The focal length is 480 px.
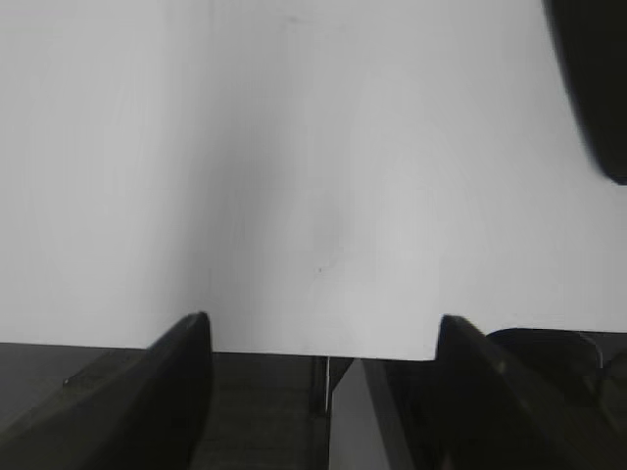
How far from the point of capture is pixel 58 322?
0.301 m

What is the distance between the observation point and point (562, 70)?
0.288m

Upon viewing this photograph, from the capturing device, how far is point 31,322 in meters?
0.301

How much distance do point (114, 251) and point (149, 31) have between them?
0.438ft

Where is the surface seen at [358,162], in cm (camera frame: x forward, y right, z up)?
(28.8, 2.7, 3.4)

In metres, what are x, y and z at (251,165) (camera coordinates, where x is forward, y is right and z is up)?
(0.293, -0.038, 0.032)

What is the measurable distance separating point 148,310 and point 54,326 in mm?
59

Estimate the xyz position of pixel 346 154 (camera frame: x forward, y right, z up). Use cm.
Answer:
(28.8, 2.0, 3.9)

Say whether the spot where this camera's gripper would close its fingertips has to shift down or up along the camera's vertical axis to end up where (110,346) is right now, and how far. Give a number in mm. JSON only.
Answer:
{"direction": "down", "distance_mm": 47}

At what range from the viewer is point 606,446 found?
6.8cm

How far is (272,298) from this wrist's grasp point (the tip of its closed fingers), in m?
0.180

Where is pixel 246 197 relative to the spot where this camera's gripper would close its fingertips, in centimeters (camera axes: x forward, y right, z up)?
(17.4, -4.3, 4.5)

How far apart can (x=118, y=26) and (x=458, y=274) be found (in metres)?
0.253

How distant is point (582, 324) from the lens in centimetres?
29.4

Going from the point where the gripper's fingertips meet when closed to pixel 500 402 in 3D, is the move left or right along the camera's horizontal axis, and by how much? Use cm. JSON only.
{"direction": "right", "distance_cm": 3.0}

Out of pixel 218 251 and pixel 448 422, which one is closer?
pixel 448 422

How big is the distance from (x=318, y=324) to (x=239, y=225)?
0.078 meters

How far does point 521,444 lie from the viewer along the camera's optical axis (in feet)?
0.244

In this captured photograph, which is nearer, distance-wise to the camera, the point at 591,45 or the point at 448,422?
the point at 448,422

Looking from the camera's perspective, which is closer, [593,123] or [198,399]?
[198,399]

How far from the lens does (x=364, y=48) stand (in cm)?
28.5

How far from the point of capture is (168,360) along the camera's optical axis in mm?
92

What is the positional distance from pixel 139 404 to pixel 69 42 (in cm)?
27.8

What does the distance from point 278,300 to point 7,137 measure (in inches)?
7.49

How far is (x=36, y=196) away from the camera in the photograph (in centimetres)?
29.4
